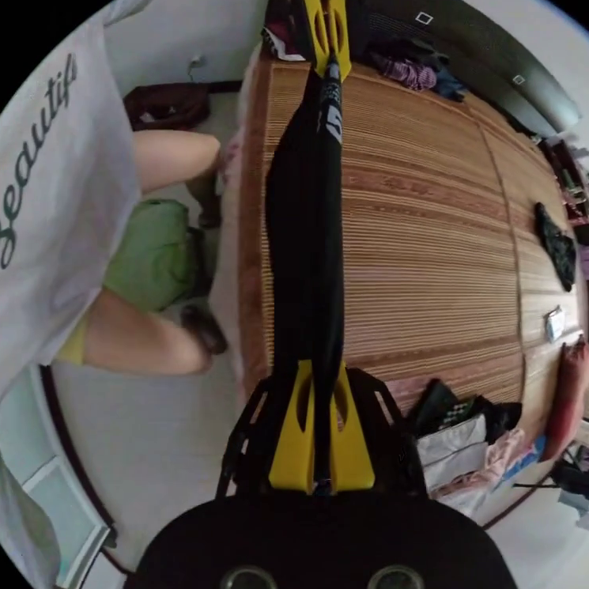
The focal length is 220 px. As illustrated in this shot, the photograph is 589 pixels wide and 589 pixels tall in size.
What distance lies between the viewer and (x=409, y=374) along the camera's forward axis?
631mm

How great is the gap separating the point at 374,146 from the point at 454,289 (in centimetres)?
61.4

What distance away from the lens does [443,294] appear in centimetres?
68.7

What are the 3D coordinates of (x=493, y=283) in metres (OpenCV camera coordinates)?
(0.829, -0.090, 0.711)

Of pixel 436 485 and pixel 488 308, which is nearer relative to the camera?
pixel 436 485

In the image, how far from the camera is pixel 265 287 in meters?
0.635

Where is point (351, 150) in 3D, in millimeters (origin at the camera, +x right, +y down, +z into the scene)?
(185, -528, 717)

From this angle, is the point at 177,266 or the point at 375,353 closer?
the point at 375,353

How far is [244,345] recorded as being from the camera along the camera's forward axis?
2.039ft

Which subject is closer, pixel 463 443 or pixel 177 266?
pixel 463 443

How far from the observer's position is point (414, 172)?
0.730 meters

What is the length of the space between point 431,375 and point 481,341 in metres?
0.299

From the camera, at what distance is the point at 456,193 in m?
0.738

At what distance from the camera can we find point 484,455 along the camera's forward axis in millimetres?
499

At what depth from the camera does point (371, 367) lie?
634mm

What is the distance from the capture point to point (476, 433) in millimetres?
537

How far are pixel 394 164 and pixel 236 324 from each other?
0.791 meters

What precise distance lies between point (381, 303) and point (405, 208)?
1.185 feet

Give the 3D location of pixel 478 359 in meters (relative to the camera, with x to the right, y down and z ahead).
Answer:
(0.719, 0.224, 0.655)

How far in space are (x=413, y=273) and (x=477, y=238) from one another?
1.294 feet

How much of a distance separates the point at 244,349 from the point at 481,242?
3.292 ft
